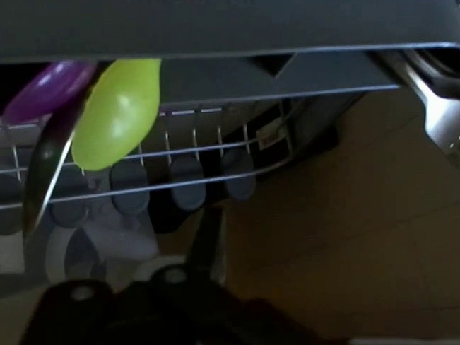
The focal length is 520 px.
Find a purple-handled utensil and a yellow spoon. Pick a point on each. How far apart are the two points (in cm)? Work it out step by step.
Purple-handled utensil: at (58, 84), depth ~ 18.7 cm
Yellow spoon: at (124, 100), depth ~ 20.5 cm
Offset in the image plane ~ 1.9 cm
Depth offset = 20.5 - 18.7 = 1.8 cm
Total distance = sqrt(offset in the image plane**2 + depth offset**2) = sqrt(1.9**2 + 1.8**2) = 2.6 cm
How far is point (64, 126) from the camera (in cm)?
19.7
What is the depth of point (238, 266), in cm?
111.2
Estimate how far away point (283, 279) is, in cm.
92.8
